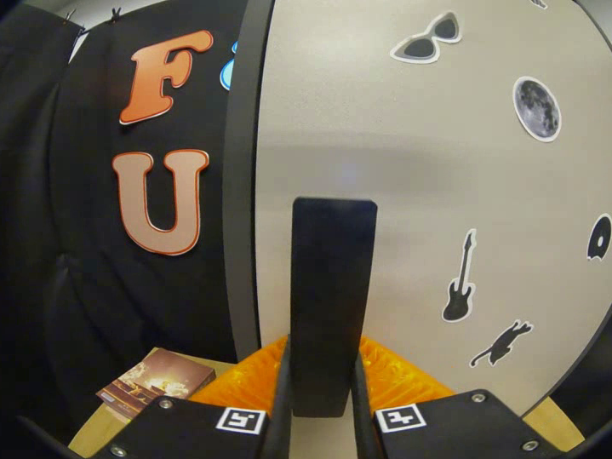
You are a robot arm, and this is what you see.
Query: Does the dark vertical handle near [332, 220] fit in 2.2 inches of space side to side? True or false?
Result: True
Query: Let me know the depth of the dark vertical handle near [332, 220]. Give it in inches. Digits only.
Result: 3.7
